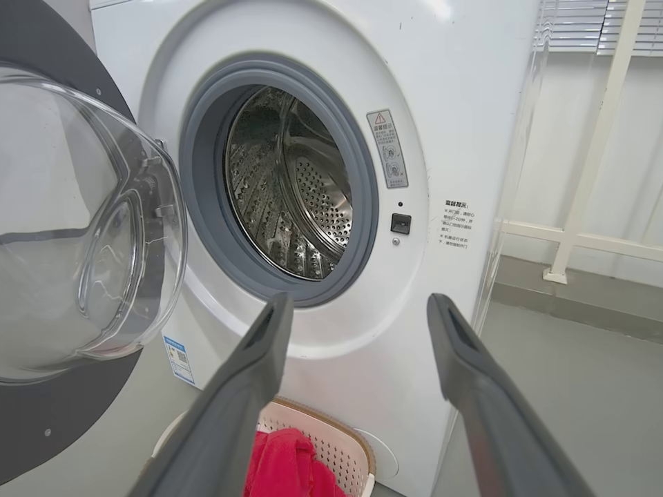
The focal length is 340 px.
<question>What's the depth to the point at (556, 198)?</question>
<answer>The z-distance from the camera to the point at (556, 198) is 1206 mm.</answer>
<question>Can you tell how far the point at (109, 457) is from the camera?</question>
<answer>Along the camera's viewing axis, the point at (109, 457) is 607 mm out.</answer>
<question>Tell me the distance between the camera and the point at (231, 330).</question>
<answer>The point at (231, 330) appears at a camera distance of 591 mm.</answer>
